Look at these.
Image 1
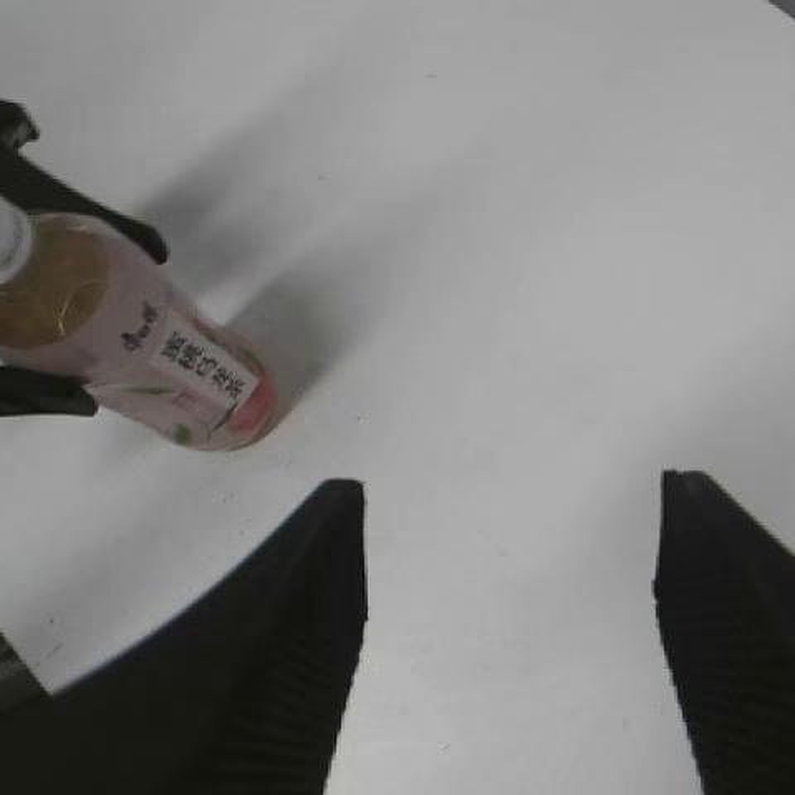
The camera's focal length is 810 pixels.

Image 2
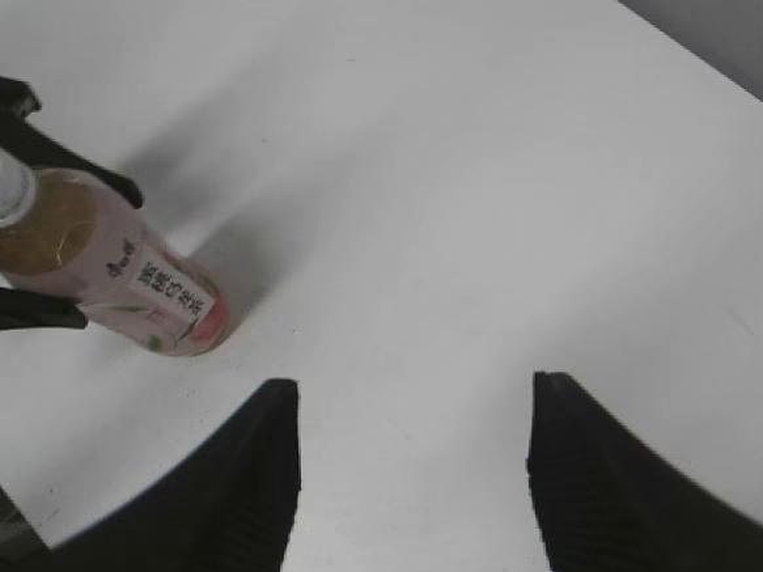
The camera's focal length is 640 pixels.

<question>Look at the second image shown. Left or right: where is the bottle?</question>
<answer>left</answer>
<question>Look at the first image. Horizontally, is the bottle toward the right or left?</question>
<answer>left</answer>
